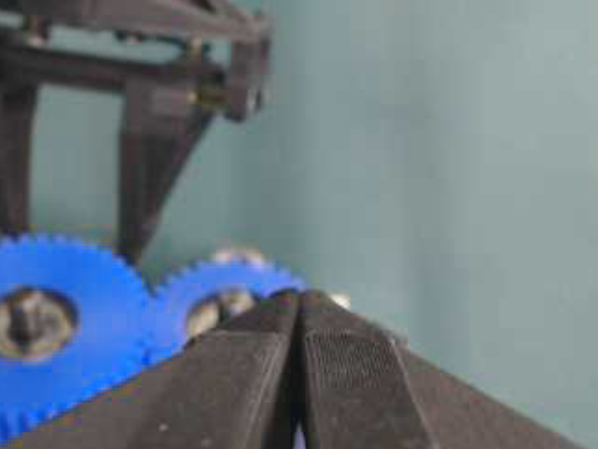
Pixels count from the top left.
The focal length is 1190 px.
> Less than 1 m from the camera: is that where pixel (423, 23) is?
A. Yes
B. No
A.
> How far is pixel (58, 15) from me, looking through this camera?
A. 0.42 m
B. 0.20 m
A.
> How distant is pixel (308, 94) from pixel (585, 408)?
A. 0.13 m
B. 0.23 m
B.
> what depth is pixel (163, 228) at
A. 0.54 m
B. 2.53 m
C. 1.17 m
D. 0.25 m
A.
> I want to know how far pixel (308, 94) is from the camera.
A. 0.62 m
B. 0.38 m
A.
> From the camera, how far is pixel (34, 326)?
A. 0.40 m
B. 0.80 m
A.
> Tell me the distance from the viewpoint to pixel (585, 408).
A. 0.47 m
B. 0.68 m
A.
